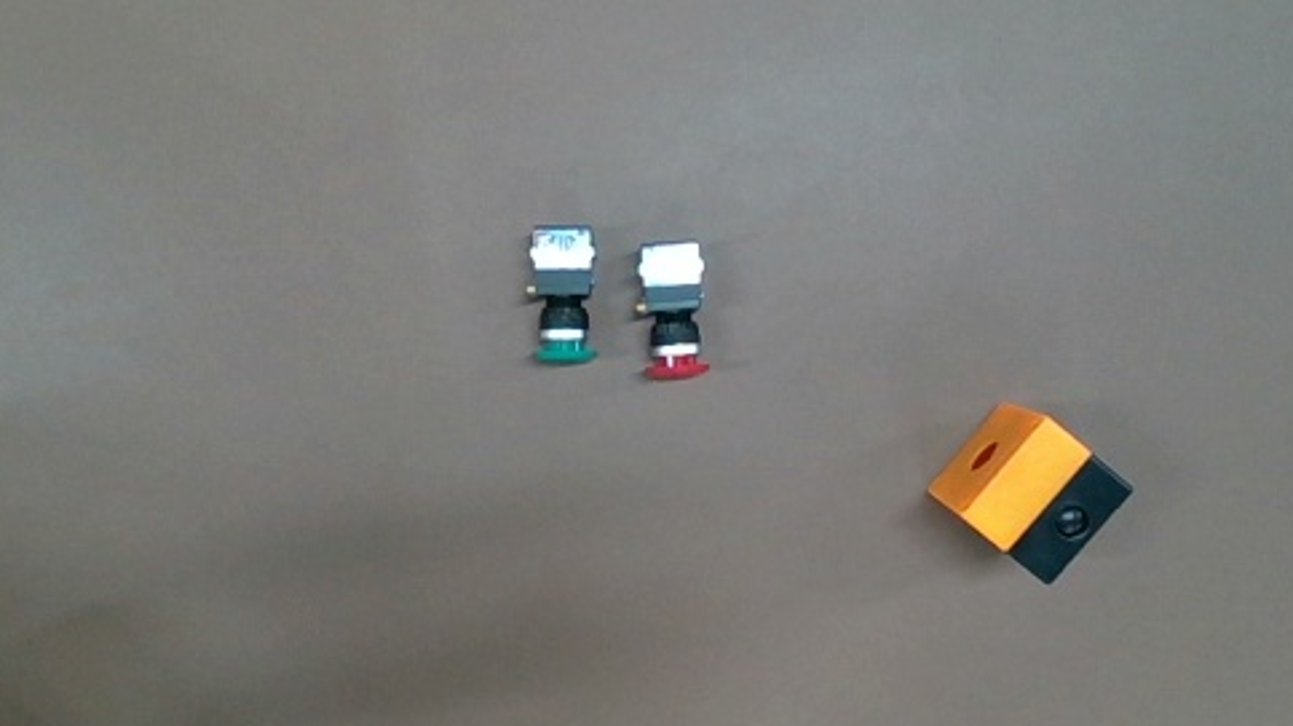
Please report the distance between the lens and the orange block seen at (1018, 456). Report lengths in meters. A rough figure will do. 0.56 m
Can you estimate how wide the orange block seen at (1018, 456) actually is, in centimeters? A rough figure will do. 7 cm
